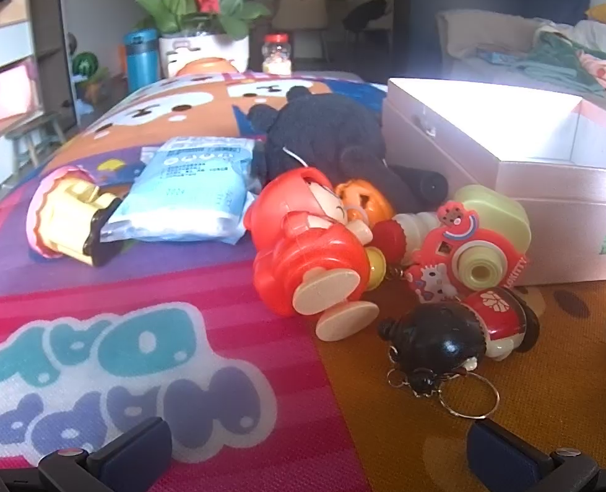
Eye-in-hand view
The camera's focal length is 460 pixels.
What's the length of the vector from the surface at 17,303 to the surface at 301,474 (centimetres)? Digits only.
18.0
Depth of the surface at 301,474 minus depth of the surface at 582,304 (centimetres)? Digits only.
-7.3
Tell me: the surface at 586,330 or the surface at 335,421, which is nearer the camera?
surface at 335,421
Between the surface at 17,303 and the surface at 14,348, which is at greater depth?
surface at 17,303
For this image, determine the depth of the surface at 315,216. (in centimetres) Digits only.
19.3
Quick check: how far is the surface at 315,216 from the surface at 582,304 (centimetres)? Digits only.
14.6
